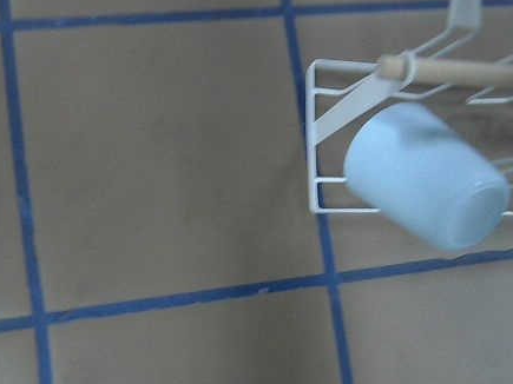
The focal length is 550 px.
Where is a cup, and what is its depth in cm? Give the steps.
Position in the image: (412, 169)
Opposite edges: (362, 128), (491, 231)
Size in pixels = sqrt((491 - 362)^2 + (231 - 128)^2) = 165 px
True size ≈ 10.3 cm
Depth = focal length * true size / size in pixels = 550 * 10.3 / 165 = 34.3 cm
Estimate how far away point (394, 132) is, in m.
0.35
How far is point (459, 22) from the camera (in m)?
0.33
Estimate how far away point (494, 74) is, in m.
0.31
